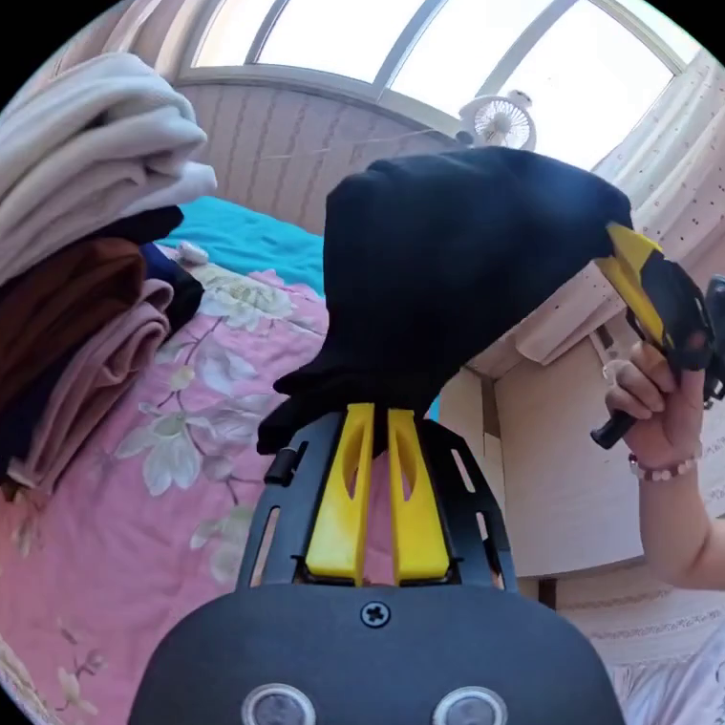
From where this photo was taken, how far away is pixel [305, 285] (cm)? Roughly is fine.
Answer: Seen from the camera, pixel [305, 285] lies at a depth of 39 cm.
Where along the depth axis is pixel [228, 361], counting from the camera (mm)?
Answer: Pixel [228, 361] appears at a camera distance of 262 mm.
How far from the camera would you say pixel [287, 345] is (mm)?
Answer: In this image, the depth of pixel [287, 345] is roughly 302 mm.
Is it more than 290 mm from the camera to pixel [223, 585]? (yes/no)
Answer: No
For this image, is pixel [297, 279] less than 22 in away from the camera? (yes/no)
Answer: Yes
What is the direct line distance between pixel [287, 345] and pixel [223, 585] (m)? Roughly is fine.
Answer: In the real scene, pixel [287, 345] and pixel [223, 585] are separated by 0.24 m, point to point.
